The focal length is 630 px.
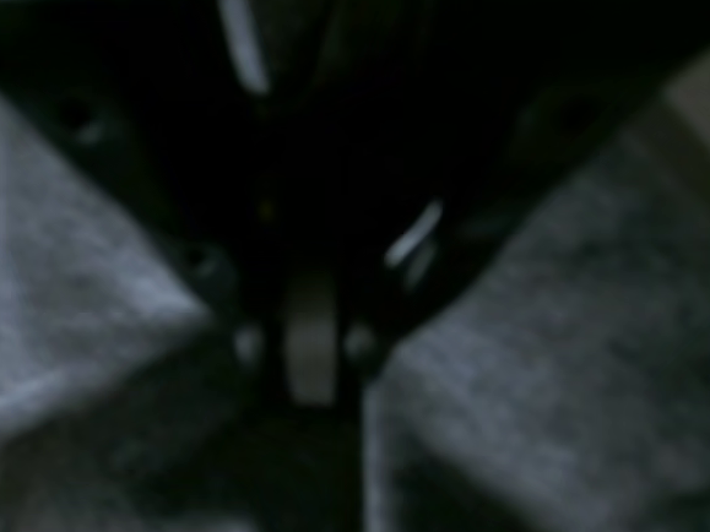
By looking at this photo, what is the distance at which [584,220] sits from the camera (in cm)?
11.2

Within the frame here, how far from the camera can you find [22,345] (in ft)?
0.436

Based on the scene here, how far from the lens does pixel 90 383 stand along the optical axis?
0.427 ft

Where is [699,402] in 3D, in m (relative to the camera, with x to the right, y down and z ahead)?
(0.056, 0.022, 0.108)

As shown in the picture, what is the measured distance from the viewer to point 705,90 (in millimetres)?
106

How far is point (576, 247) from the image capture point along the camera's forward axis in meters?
0.112

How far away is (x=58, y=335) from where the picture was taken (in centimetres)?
13.2

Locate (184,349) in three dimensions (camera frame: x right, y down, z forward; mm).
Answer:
(-36, 18, 128)

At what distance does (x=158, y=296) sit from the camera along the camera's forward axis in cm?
12.9

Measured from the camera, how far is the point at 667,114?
0.108 m

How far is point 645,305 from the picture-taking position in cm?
11.0
